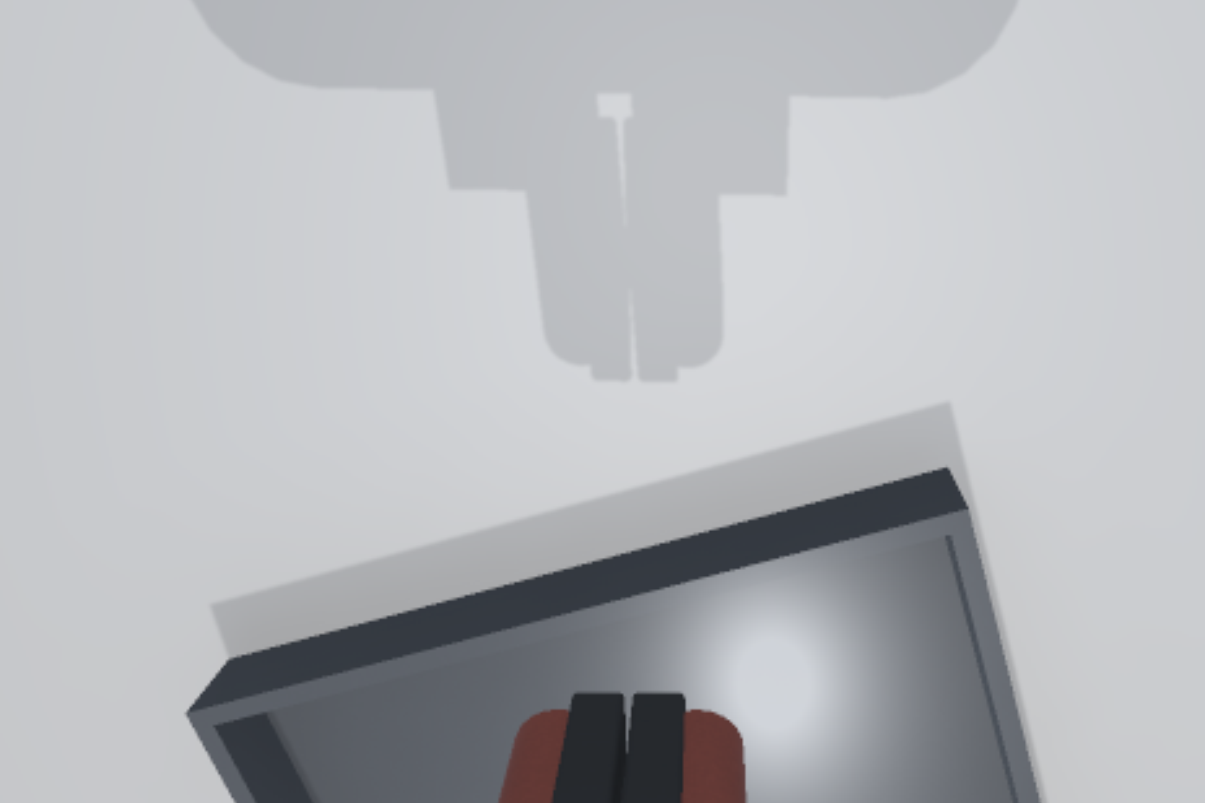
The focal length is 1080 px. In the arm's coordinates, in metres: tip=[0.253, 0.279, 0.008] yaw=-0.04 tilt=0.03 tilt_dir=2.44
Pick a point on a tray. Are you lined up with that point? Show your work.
Tray: pixel (780, 658)
Going straight down, the gripper lands at: (652, 594)
Offset right in the image ~ 0.023 m
Offset up in the image ~ -0.021 m
Image right, in the arm's axes = (cos(yaw), sin(yaw)) = (cos(-0.04), sin(-0.04)) = (0.999, -0.040)
Image up, in the arm's axes = (-sin(yaw), cos(yaw)) = (0.040, 0.999)
Move = offset right * image right + offset up * image up = 0.023 * (0.999, -0.040) + (-0.021) * (0.040, 0.999) = (0.022, -0.022) m
Target = tip + move = (0.253, 0.279) + (0.022, -0.022) = (0.275, 0.257) m
Length of the move = sqrt(0.022**2 + (-0.022)**2) = 0.031 m
Lined up (within 0.02 m)? 0.031 >= 0.02, so no
